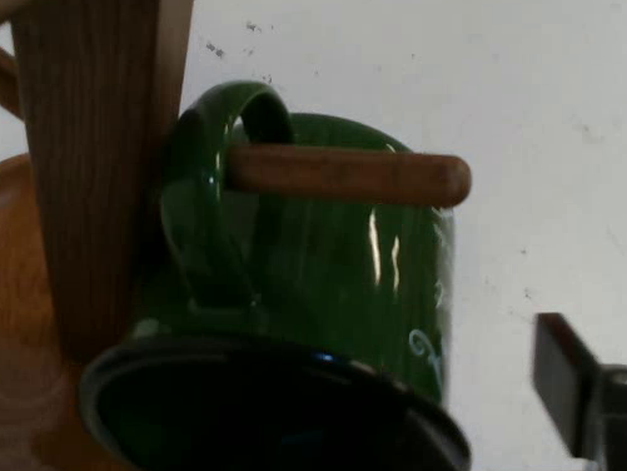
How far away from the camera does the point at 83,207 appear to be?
166mm

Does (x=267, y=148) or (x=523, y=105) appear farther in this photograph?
(x=523, y=105)

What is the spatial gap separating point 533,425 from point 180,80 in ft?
0.734

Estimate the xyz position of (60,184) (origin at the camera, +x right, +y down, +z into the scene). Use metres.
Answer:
(-0.053, -0.011, 0.161)

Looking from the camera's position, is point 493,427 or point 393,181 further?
point 493,427

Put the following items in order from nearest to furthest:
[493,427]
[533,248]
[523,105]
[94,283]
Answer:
[94,283], [493,427], [533,248], [523,105]

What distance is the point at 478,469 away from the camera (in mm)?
293

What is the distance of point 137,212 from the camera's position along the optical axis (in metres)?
0.163

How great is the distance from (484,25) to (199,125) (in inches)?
12.06

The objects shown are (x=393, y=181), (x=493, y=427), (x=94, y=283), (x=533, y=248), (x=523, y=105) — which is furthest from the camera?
(x=523, y=105)

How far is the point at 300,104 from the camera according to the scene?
35.8 cm

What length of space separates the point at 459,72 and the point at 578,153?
0.241ft

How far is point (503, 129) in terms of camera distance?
1.249 feet

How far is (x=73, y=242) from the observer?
184 millimetres

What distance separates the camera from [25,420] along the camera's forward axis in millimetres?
259

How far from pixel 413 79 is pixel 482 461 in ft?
0.620

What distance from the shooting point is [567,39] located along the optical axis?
16.73 inches

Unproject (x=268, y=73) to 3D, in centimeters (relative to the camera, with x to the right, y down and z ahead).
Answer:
(-2.2, -7.8, 36.2)

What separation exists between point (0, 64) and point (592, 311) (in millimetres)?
272

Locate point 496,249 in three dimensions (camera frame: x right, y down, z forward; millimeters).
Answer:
(83, 7, 344)

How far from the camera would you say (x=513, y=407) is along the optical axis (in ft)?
1.012

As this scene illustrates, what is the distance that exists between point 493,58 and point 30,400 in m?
0.283

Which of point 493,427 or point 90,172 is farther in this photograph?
point 493,427
